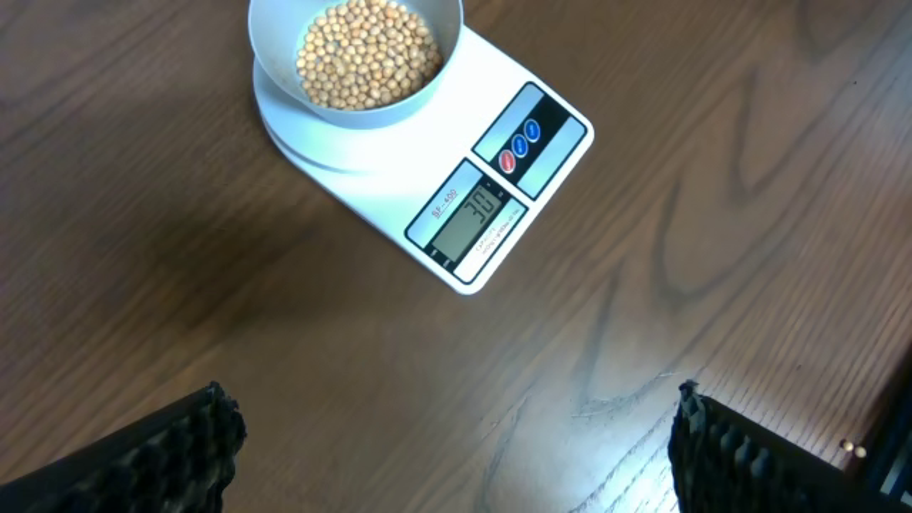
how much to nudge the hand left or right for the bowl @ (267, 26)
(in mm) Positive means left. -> +110
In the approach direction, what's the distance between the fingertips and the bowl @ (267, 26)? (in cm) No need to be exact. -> 22
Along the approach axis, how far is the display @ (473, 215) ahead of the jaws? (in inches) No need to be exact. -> 9
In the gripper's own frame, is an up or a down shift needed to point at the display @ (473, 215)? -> down
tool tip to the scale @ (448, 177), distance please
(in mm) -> 230
